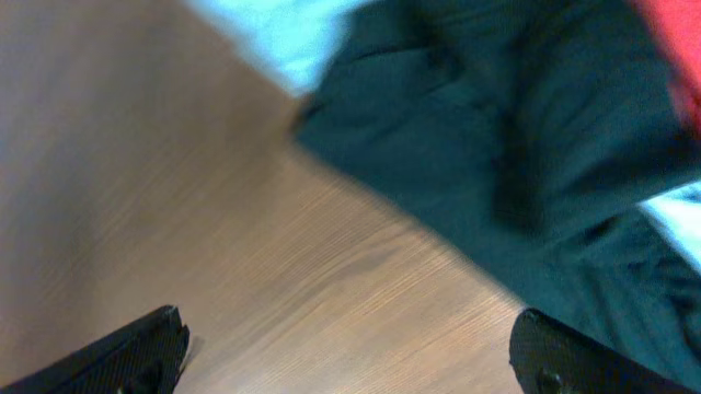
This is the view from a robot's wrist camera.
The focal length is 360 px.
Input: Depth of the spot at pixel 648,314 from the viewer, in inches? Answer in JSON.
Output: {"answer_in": 9.1}
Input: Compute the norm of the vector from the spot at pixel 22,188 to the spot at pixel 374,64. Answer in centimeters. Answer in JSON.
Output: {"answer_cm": 35.2}
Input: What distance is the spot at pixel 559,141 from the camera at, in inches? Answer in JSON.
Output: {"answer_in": 8.6}
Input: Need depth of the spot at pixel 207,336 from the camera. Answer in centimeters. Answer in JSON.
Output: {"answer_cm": 31.4}
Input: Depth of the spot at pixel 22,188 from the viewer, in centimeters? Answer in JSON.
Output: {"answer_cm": 33.6}
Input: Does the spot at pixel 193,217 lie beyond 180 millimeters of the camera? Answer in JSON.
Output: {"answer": true}
